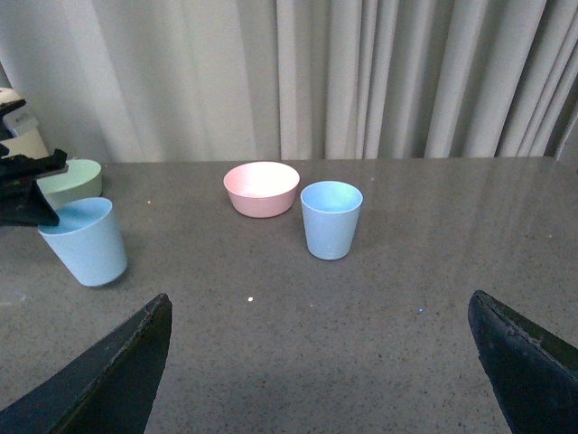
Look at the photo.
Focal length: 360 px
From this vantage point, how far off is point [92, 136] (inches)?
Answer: 29.2 inches
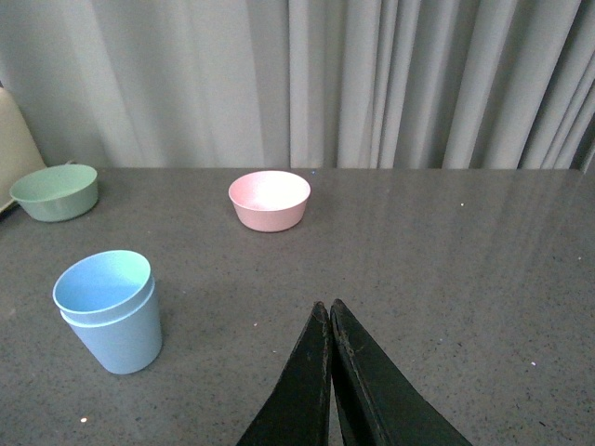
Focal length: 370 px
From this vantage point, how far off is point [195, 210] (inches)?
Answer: 23.1 inches
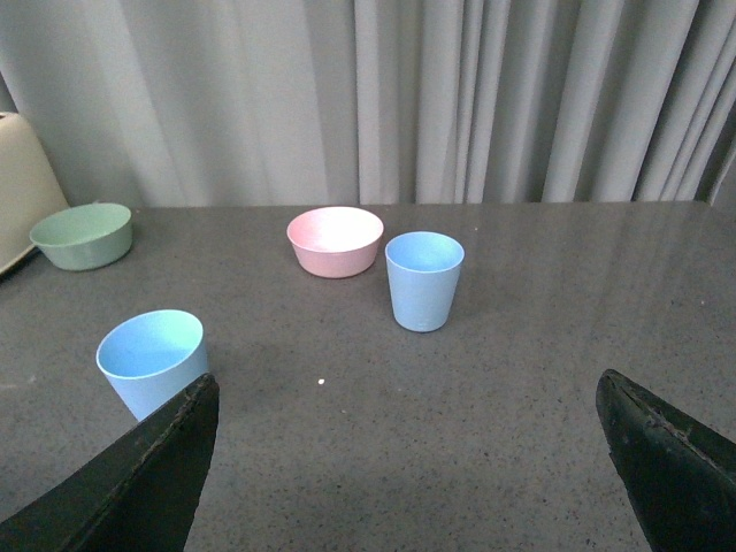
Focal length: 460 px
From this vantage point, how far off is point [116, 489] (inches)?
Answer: 2.6 inches
